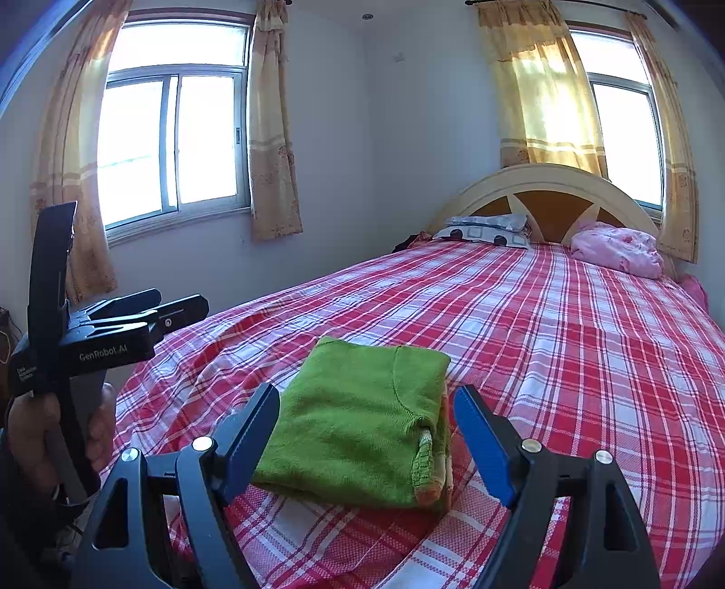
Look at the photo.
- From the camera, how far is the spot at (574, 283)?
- 0.742 m
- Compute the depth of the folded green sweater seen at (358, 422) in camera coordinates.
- 0.281 m
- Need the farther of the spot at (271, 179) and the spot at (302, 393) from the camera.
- The spot at (271, 179)
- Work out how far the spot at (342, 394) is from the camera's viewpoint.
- 0.324 m
